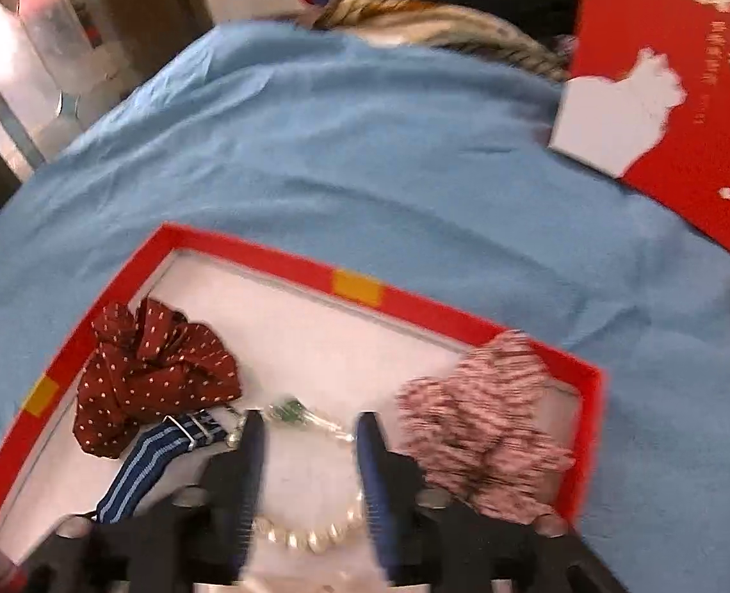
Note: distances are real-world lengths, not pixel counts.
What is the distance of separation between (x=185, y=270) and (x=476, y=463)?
0.652 feet

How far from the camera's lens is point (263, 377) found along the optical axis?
0.185 meters

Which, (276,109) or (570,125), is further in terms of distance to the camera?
(276,109)

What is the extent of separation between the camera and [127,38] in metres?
0.604

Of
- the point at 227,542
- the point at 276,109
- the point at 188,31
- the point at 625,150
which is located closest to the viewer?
the point at 227,542

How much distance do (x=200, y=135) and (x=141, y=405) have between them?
0.279 metres

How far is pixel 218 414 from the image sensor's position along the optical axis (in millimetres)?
173

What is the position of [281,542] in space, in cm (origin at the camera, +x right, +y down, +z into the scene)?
(-3.2, 10.2, 13.8)

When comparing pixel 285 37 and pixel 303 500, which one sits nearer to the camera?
pixel 303 500

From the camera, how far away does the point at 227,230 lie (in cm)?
25.4

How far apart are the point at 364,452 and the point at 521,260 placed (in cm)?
16.6

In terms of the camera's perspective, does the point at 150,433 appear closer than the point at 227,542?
No

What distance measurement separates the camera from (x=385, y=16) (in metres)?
0.392

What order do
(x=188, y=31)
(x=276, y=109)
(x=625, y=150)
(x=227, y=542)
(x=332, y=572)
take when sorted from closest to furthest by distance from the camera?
(x=227, y=542), (x=332, y=572), (x=625, y=150), (x=276, y=109), (x=188, y=31)

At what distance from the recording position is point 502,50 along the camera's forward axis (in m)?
0.341

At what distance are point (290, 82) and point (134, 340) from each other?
0.985ft

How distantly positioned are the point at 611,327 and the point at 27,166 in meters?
0.923

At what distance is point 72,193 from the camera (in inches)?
11.78

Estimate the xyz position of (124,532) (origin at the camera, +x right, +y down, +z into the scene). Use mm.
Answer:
(-48, 49, 59)

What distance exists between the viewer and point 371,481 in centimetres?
9.1

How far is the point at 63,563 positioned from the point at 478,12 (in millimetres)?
505

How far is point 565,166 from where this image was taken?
0.907ft

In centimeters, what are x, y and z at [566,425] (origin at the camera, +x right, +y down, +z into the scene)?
(9.6, 5.7, 16.0)
